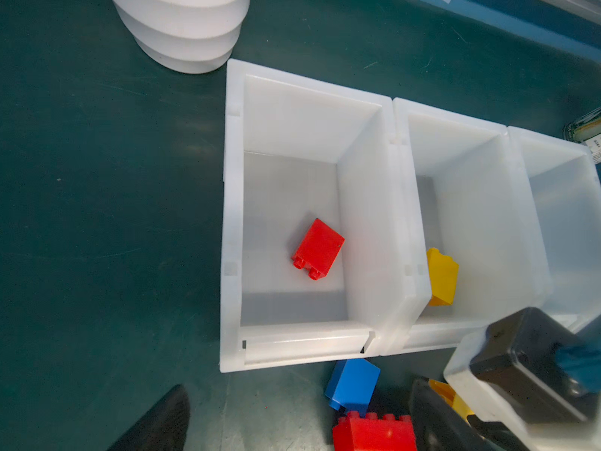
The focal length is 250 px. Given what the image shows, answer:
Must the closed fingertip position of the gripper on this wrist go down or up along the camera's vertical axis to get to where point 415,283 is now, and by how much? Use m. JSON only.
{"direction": "up", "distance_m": 0.023}

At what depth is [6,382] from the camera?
14.6cm

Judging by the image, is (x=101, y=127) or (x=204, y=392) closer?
(x=204, y=392)

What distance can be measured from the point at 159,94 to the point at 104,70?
0.043m

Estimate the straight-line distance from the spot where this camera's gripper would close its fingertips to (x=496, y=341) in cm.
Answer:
10.5

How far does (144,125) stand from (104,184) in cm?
5.6

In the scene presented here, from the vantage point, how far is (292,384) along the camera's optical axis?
0.194 meters

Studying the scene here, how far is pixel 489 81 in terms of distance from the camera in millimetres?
380

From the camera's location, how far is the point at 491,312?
8.50 inches

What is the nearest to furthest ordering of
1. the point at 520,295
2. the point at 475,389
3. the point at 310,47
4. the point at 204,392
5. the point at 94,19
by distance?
the point at 475,389, the point at 204,392, the point at 520,295, the point at 94,19, the point at 310,47

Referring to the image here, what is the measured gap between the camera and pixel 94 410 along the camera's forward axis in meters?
0.154

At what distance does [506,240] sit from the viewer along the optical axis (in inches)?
8.24

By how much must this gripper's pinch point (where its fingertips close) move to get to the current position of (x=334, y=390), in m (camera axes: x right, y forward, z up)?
(0.028, 0.100, -0.063)

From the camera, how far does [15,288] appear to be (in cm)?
16.1

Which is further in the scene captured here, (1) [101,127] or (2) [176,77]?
(2) [176,77]

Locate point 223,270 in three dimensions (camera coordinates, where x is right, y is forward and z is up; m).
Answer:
(-0.040, 0.129, -0.022)

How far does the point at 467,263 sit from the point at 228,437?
247 millimetres

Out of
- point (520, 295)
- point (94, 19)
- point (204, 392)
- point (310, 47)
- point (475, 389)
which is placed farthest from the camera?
point (310, 47)

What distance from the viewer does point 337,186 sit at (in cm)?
25.3

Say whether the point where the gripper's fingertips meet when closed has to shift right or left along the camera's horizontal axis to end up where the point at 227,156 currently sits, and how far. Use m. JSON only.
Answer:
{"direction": "left", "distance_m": 0.040}

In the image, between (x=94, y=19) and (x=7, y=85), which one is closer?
(x=7, y=85)

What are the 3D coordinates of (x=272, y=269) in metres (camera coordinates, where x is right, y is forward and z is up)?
(-0.024, 0.212, -0.036)

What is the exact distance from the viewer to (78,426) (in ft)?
0.491

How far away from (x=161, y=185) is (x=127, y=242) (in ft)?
0.160

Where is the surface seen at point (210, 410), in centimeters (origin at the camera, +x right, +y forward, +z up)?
(-6.5, 17.3, -12.5)

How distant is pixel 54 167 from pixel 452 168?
13.64 inches

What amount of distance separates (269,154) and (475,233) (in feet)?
0.665
